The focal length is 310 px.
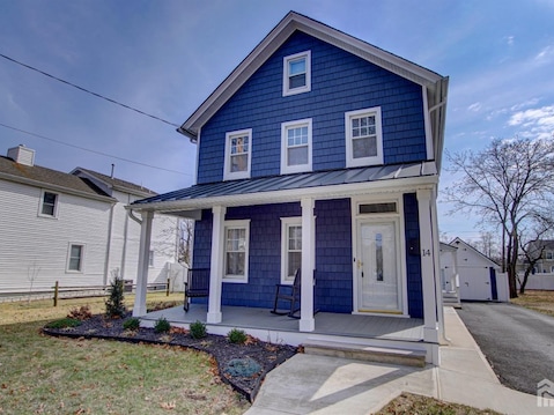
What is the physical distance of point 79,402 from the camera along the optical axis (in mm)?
3589

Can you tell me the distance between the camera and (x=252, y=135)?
9.20 metres

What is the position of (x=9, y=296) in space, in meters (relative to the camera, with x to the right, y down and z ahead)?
(-11.05, 3.69, 13.44)

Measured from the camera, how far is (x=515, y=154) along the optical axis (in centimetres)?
2027

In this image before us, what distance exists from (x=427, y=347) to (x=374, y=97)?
19.1ft

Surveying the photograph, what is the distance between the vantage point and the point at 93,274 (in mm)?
16641

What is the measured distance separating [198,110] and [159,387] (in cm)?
789

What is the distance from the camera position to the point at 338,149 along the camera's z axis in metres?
8.01

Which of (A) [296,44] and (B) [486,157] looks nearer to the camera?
(A) [296,44]

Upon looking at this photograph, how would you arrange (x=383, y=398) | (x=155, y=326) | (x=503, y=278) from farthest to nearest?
(x=503, y=278) > (x=155, y=326) > (x=383, y=398)

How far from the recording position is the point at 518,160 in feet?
66.3

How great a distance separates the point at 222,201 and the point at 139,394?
12.8ft

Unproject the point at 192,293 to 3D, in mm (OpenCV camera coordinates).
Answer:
(-2074, 2118, 7843)

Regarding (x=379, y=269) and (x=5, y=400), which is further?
(x=379, y=269)

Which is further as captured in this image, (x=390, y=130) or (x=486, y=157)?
(x=486, y=157)

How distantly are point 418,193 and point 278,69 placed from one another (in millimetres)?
6051

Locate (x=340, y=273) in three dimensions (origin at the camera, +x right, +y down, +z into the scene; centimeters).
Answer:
(155, 158, 747)

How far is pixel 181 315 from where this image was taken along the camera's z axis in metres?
7.80

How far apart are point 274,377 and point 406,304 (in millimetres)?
3779

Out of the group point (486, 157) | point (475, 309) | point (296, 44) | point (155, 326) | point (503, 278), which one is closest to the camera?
point (155, 326)

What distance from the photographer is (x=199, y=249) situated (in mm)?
9297

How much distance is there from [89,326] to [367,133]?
8.04m

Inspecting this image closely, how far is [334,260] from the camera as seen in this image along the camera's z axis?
7.55m
